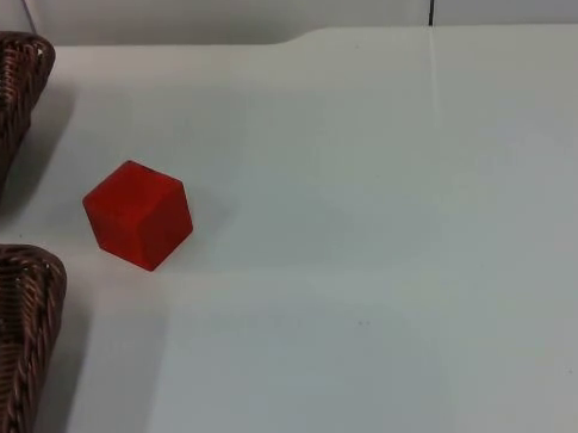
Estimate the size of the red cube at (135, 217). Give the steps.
True size ≈ 7.7 cm
Opposite edges: (103, 250), (175, 178)
Size in pixels = √((175 - 103)² + (250 - 178)²) = 102 px
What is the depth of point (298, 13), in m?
0.721
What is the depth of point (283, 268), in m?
0.521
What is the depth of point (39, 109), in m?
0.649
